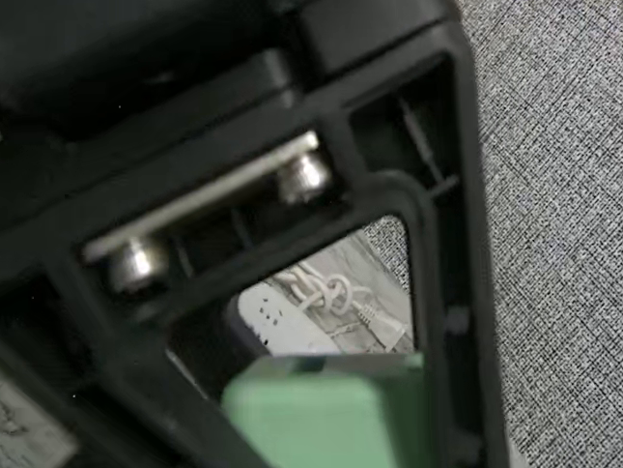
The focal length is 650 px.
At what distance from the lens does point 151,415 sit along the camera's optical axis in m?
0.081

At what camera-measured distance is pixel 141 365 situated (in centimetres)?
8.2

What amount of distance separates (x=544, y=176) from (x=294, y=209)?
2.275ft

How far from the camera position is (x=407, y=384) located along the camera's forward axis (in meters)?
0.090

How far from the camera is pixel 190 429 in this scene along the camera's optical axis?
0.083 meters

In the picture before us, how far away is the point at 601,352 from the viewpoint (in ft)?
2.209

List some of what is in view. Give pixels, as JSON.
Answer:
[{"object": "plug", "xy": [382, 323]}]

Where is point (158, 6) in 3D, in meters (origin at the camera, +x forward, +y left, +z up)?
(0.066, 0.015, 0.022)

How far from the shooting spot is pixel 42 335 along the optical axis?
0.082 meters

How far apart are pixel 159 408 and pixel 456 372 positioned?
3.5 cm

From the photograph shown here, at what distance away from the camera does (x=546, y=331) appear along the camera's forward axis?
70.9cm

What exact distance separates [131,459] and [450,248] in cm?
4.3

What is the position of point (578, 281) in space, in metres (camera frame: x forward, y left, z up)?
(0.692, -0.287, -0.045)

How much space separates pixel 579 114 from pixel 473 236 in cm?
69.1

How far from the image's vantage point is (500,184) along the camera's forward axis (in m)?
0.753
